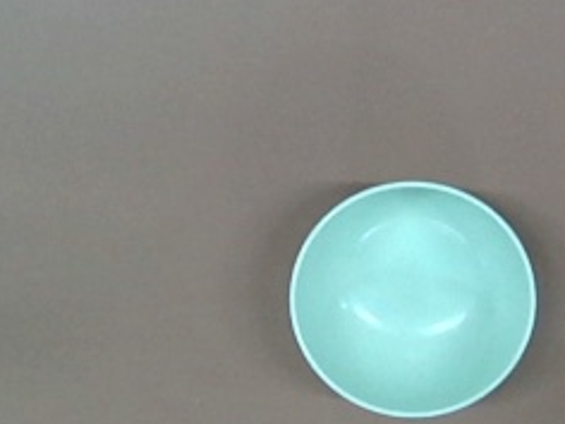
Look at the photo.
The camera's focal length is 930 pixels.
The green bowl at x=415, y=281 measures 137 mm across.
